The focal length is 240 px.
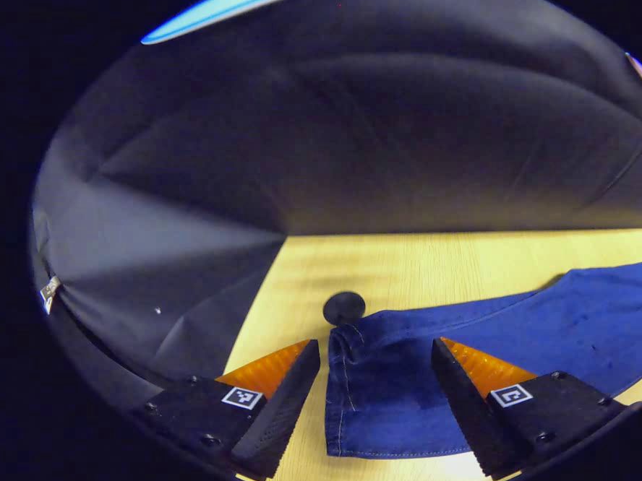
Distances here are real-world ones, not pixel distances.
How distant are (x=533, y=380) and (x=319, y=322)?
23.8 centimetres

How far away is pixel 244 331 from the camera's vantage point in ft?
0.958

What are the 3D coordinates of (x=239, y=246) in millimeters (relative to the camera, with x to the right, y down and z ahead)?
(-158, 13, 427)

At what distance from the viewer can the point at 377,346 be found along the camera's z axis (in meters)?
0.212

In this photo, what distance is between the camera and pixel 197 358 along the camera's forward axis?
0.342m

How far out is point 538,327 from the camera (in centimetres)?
15.0

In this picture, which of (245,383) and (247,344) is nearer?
(245,383)

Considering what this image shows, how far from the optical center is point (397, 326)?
21.7cm

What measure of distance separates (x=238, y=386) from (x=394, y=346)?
0.577 feet

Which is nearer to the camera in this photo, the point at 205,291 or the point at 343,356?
the point at 343,356

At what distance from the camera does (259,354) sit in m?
0.255

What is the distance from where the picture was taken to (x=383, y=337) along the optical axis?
8.38 inches

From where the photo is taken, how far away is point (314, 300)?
11.40 inches

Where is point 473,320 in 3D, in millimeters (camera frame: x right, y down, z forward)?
(158, 100, 193)

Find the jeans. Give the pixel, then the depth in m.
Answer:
[564,323], 0.134 m

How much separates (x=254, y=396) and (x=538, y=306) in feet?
0.949

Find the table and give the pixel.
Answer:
(419, 266)

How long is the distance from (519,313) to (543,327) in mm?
39

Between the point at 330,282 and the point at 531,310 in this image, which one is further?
the point at 330,282

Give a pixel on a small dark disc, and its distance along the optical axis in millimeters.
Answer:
[344, 308], 265 millimeters
